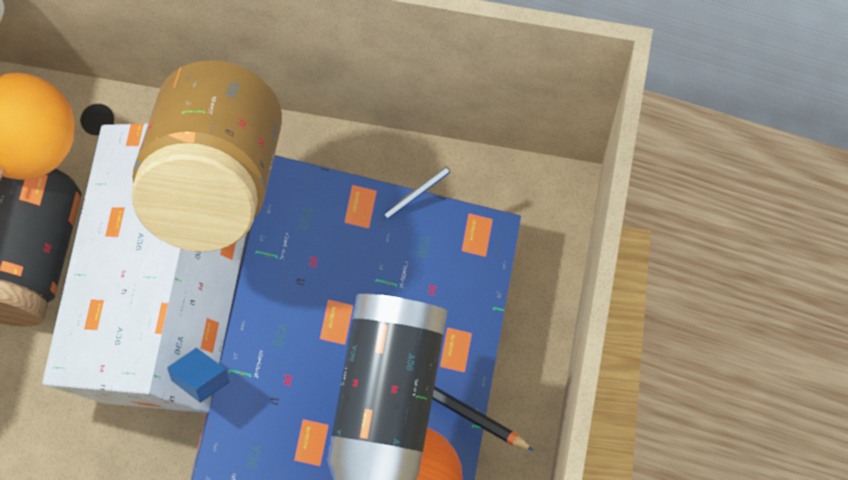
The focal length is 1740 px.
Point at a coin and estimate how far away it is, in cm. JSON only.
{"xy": [96, 118], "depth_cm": 129.8}
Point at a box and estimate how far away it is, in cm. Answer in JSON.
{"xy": [134, 295], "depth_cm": 113.4}
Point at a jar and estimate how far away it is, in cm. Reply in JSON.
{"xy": [206, 156], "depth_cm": 102.1}
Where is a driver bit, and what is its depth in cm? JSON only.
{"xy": [417, 192], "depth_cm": 118.9}
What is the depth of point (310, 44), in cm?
117.8
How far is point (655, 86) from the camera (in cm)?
164.3
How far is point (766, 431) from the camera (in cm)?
122.9
